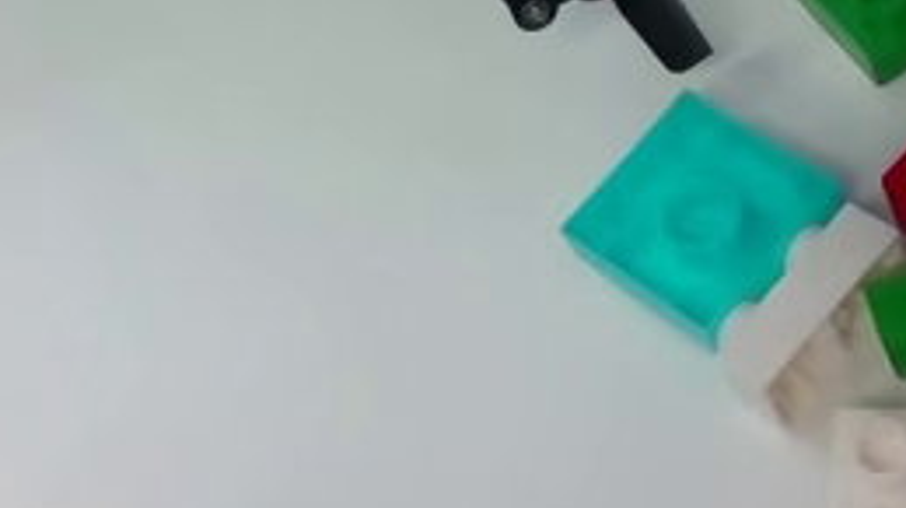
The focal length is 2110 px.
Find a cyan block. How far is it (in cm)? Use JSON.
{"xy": [697, 218], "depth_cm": 33.4}
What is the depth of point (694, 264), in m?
0.330
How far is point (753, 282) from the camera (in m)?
0.325
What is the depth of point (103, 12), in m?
0.433
